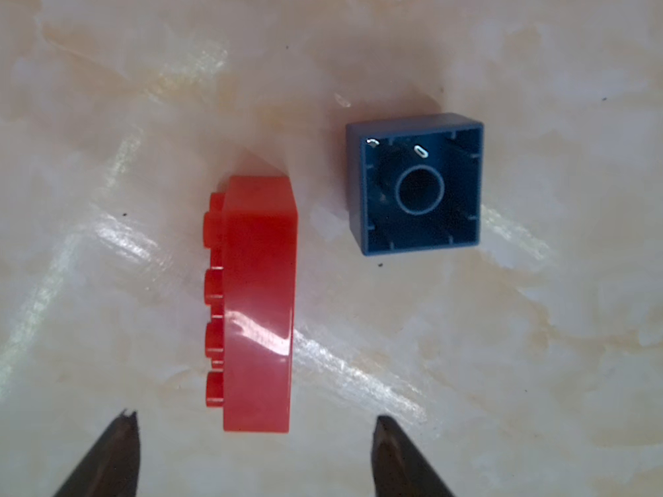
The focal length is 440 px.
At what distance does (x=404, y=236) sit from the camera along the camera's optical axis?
13.1cm

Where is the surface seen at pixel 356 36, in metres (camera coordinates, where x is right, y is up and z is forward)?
(0.007, 0.058, 0.127)

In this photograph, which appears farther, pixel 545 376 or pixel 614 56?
pixel 545 376

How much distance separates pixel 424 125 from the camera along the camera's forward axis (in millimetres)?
119

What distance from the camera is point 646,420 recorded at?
0.649 ft

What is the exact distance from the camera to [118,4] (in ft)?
0.365

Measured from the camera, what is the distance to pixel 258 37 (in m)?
0.122

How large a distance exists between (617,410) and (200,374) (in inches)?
6.07

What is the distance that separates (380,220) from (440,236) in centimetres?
1.7

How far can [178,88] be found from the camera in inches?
4.84

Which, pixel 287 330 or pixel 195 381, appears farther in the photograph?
pixel 195 381

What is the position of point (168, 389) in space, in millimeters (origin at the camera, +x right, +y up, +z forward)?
(-61, -48, 163)

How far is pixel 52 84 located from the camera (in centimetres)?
11.6

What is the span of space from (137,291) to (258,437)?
7.1 cm

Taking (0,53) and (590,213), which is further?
(590,213)

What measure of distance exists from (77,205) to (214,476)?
0.369 feet

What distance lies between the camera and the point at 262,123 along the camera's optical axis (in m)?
0.132

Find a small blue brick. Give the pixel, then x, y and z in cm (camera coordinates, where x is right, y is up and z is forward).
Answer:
[416,185], at (2.3, 1.7, 13.0)
